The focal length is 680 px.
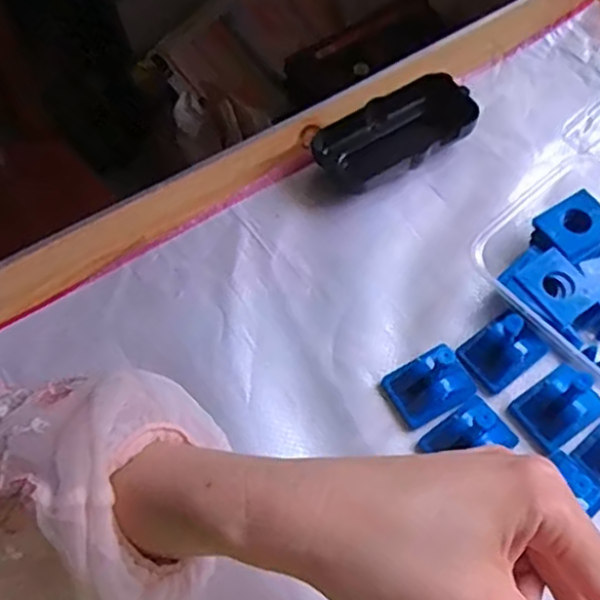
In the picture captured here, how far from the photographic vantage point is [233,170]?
45.3cm

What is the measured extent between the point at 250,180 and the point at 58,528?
0.275m

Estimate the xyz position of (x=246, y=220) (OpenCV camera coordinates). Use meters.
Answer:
(-0.034, -0.052, 0.439)

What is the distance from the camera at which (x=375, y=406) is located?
378 millimetres

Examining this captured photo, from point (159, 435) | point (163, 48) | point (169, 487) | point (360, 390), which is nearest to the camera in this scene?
point (169, 487)

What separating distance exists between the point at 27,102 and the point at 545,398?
84.5 cm

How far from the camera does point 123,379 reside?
0.264 metres

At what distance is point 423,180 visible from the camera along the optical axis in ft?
1.474

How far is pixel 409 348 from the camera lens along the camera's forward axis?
39.3cm

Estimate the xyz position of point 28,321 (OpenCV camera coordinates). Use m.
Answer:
(-0.164, 0.013, 0.416)

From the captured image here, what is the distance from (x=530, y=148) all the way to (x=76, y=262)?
0.309 meters

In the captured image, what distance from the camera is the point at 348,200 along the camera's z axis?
44.6 cm

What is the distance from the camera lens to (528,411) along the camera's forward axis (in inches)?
14.43

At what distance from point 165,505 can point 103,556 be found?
2.7cm

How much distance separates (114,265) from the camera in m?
0.430

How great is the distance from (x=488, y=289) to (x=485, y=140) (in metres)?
0.116

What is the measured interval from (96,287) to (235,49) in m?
0.843

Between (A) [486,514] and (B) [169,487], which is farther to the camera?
(B) [169,487]

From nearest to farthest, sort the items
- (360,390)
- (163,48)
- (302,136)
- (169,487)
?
(169,487) < (360,390) < (302,136) < (163,48)

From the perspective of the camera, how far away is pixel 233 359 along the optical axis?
0.393 meters

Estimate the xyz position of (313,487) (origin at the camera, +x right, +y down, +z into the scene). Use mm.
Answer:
(5, 61, 223)

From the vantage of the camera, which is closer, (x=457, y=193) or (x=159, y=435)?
(x=159, y=435)
